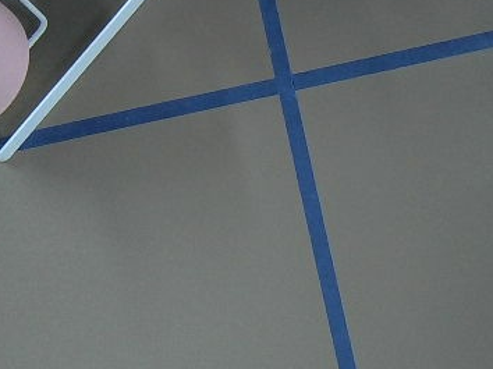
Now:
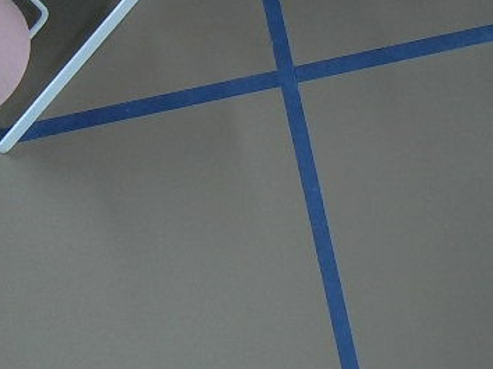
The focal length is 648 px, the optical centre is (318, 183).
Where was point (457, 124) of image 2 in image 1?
[454, 131]
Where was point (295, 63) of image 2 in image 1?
[293, 71]
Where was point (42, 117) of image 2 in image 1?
[41, 126]
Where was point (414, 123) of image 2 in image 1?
[411, 130]
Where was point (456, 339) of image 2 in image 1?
[454, 345]
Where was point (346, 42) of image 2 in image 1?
[343, 50]
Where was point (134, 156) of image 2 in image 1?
[133, 164]
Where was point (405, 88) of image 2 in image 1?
[403, 95]
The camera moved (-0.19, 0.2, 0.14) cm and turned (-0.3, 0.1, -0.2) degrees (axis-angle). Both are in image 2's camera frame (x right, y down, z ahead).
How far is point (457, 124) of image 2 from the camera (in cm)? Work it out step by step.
In image 1: (454, 131)
Lens distortion: small
With the camera's turn undone = (454, 131) rotated by (0.3, -0.1, 0.2) degrees = (453, 128)
Parallax in x = 453 - 457 = -4 px, too small to triangulate
Estimated depth: about 37.9 cm
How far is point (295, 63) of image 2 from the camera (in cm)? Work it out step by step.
In image 1: (293, 71)
Lens distortion: small
With the camera's turn undone = (293, 71) rotated by (0.3, -0.1, 0.2) degrees = (292, 67)
Parallax in y = 67 - 63 = 4 px, too small to triangulate
Estimated depth: about 38.0 cm
